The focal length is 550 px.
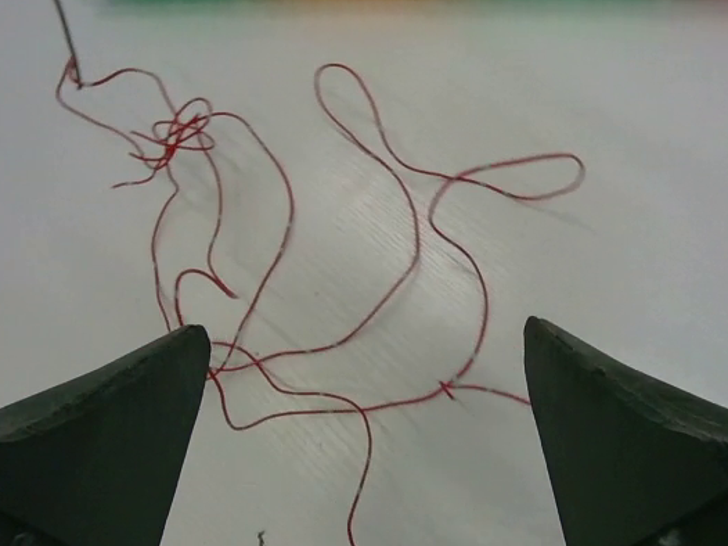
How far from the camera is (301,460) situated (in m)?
0.275

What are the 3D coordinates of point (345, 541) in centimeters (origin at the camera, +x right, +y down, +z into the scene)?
(-0.9, 12.8, 26.2)

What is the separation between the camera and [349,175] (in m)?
0.298

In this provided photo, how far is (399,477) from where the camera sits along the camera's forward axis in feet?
0.858

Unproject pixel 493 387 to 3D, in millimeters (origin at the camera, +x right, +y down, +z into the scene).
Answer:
(61, 54, 258)

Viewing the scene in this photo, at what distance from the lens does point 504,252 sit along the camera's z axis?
0.269 m

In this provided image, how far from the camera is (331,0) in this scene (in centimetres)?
32.2

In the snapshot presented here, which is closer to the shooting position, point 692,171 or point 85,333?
point 692,171

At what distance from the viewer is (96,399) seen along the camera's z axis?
9.4cm

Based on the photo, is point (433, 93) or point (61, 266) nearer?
point (433, 93)

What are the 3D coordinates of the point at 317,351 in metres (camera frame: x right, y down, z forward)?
(-0.024, 0.040, 0.284)

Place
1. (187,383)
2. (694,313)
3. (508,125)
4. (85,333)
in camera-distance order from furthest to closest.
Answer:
(85,333) > (508,125) > (694,313) > (187,383)

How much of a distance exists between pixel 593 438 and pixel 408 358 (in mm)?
174

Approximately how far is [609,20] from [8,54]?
0.387m

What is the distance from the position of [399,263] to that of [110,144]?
0.660 feet

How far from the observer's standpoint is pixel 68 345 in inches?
12.73

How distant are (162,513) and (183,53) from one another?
30.0cm

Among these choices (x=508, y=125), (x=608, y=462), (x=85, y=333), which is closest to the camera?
(x=608, y=462)

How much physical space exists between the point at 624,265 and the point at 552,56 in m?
0.116

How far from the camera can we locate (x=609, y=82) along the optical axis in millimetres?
271

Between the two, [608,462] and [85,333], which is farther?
[85,333]

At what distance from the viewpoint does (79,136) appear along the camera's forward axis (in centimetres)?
35.0

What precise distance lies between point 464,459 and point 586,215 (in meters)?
0.130
